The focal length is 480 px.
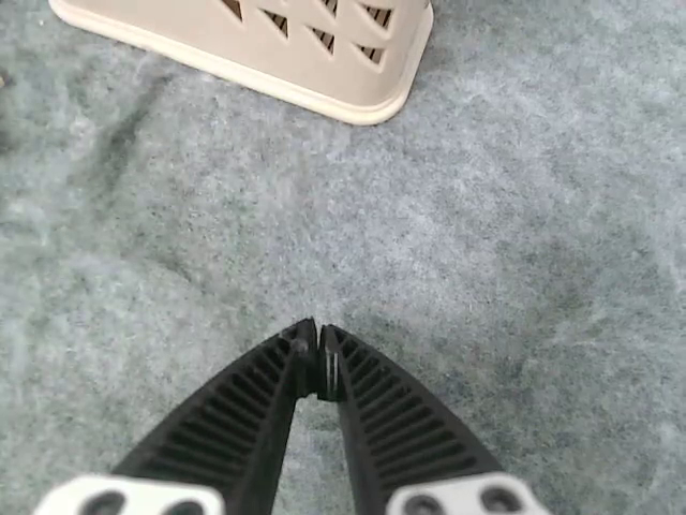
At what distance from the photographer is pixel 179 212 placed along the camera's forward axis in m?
0.166

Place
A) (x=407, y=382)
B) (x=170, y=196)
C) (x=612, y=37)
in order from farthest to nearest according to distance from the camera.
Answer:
(x=612, y=37), (x=170, y=196), (x=407, y=382)

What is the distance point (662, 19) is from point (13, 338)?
0.280 meters

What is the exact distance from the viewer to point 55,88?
176mm

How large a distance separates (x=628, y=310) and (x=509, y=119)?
0.083m

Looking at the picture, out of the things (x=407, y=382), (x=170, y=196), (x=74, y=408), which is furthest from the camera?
(x=170, y=196)

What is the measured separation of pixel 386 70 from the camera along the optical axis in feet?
0.533

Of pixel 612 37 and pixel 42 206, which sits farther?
pixel 612 37

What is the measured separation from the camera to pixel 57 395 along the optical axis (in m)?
0.145

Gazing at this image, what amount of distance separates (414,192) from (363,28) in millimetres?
59

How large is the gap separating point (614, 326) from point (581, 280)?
1.9 centimetres

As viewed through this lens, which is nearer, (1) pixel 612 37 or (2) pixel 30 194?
(2) pixel 30 194

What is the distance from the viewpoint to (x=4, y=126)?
0.556 ft

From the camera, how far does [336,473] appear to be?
145mm

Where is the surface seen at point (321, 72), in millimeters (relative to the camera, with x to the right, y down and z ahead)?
(-11, -64, 167)

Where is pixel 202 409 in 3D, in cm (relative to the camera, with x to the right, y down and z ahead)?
(-2.9, 2.8, 9.1)

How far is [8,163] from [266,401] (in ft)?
0.443

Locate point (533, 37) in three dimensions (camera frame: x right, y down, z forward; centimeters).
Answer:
(7.5, -9.2, 20.3)

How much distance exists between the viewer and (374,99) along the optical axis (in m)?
0.176

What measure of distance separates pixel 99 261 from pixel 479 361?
0.422 ft

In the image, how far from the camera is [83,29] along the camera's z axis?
18.4 cm

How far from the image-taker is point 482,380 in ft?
0.517

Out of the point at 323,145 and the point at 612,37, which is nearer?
the point at 323,145
